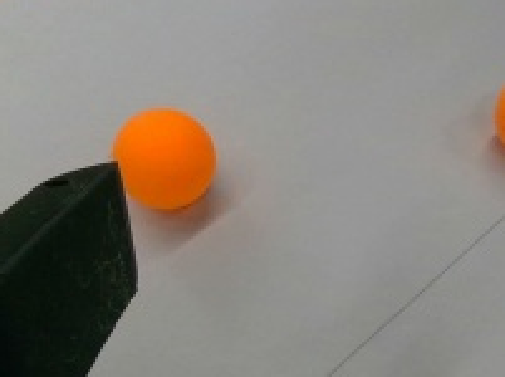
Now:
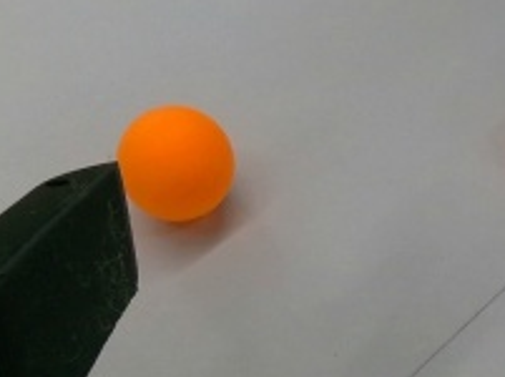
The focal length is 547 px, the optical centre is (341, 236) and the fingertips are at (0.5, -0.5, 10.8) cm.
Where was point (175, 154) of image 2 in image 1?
[164, 150]
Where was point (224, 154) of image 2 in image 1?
[207, 149]
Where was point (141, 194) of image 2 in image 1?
[134, 185]
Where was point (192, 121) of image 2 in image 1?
[178, 122]
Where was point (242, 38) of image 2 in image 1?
[225, 51]
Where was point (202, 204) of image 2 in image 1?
[188, 194]
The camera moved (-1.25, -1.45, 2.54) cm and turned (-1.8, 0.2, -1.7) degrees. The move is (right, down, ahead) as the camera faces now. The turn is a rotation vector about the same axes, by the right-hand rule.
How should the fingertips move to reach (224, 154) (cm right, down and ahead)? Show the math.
Same point in image 1: (207, 149)
Lens distortion: small
Without the rotation = (207, 149) rotated by (1.8, -0.2, 1.7) degrees = (207, 127)
Disparity in y = 127 - 154 = -27 px
Pixels from centre = 127 - 236 = -109 px
Depth = (focal length · move down - pixels from centre · move ahead) / disparity = (547 · (-1.45) - (-109) · 2.54) / (-27) = (-793.15 - (-276.86)) / (-27) = -516.29 / (-27) = 19.1 cm
Right of the camera = (x - centre x) · depth / focal length = (224 - 341) · 19.1 / 547 = -4.1 cm
Down from the camera = (y - centre y) · depth / focal length = (154 - 236) · 19.1 / 547 = -2.9 cm
Offset = (right, down, depth) - fingertips = (-4.1, -2.9, 19.1) - (0.5, -0.5, 10.8) = (-4.6, -2.4, 8.3) cm
Between the fingers? no
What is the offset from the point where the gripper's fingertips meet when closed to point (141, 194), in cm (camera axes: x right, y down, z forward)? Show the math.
Same point in image 1: (134, 185)
Lens distortion: small
Without the rotation = (134, 185) rotated by (1.8, -0.2, 1.7) degrees = (133, 161)
Disparity in y = 161 - 194 = -33 px
Pixels from centre = 161 - 236 = -75 px
Depth = (focal length · move down - pixels from centre · move ahead) / disparity = (547 · (-1.45) - (-75) · 2.54) / (-33) = (-793.15 - (-190.5)) / (-33) = -602.65 / (-33) = 18.3 cm
Right of the camera = (x - centre x) · depth / focal length = (141 - 341) · 18.3 / 547 = -6.7 cm
Down from the camera = (y - centre y) · depth / focal length = (194 - 236) · 18.3 / 547 = -1.4 cm
Offset = (right, down, depth) - fingertips = (-6.7, -1.4, 18.3) - (0.5, -0.5, 10.8) = (-7.2, -0.9, 7.5) cm
Between the fingers? no
